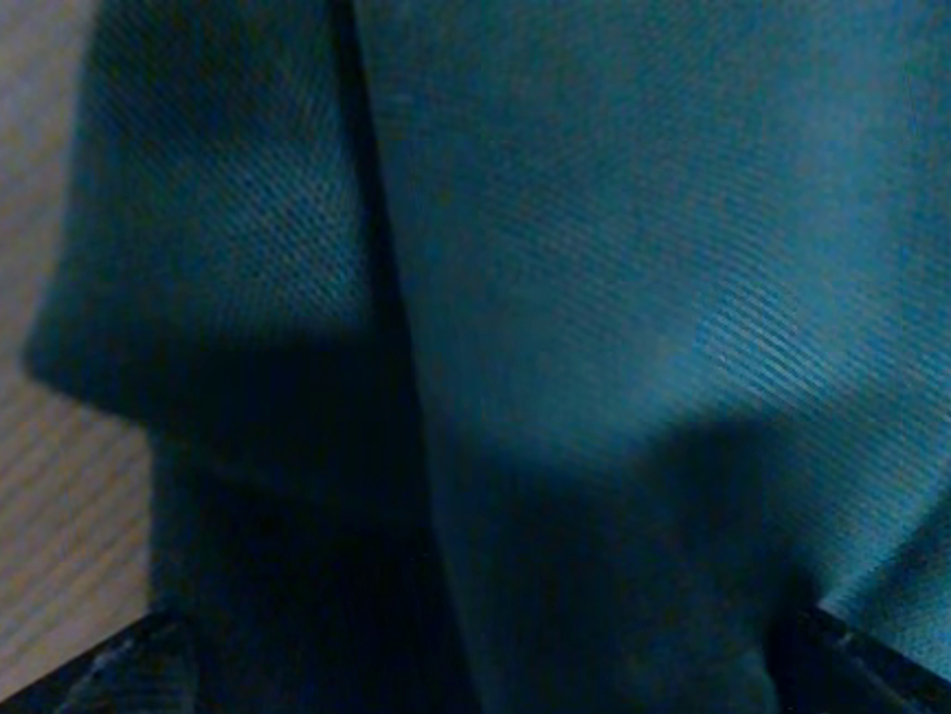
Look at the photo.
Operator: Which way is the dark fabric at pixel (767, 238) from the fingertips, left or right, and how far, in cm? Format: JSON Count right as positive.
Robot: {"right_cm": 3.9}
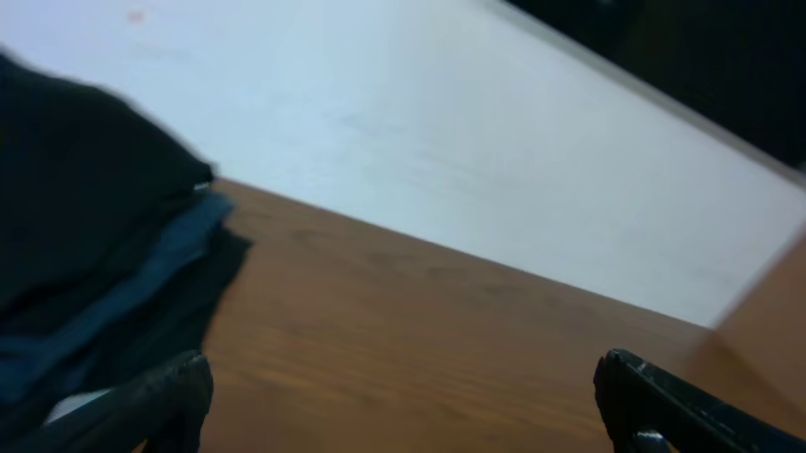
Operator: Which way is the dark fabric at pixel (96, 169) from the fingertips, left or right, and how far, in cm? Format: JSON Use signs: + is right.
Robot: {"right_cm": -20.2}
